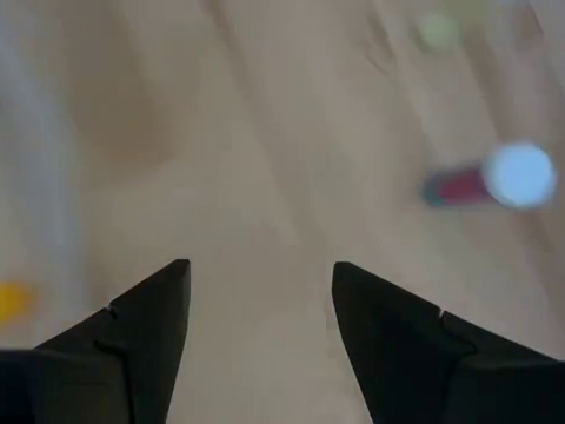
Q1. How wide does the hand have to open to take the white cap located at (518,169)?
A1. approximately 28 mm

